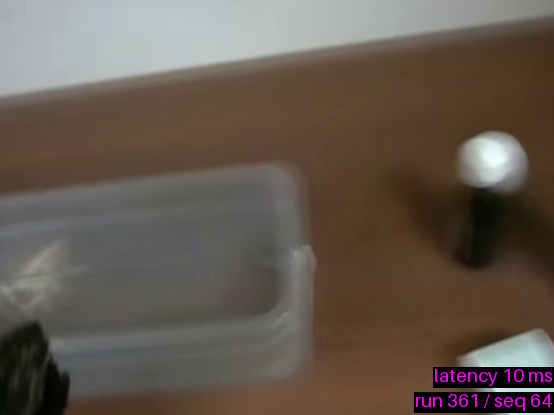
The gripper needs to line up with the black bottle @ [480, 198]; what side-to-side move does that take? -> Close to 5.0 inches right.
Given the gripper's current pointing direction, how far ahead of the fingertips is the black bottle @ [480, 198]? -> 9.1 inches from the fingertips.
